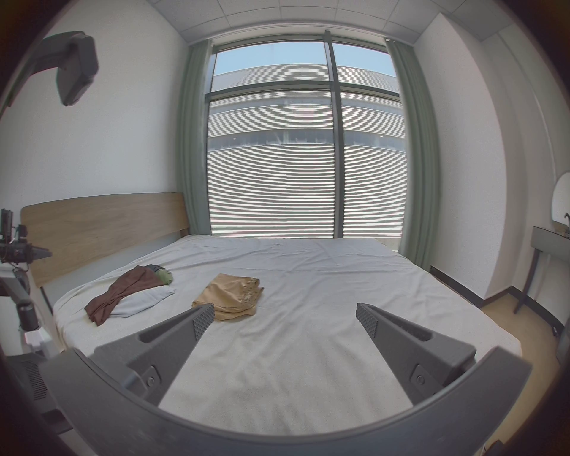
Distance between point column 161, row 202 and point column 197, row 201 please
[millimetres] About 371 millimetres.
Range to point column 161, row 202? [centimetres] About 115.8 centimetres.
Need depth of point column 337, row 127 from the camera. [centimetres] About 130.1 centimetres.
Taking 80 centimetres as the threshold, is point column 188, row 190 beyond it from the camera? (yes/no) Yes.
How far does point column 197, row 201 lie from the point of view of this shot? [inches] About 57.2 inches.
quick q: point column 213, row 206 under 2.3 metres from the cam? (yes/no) Yes.
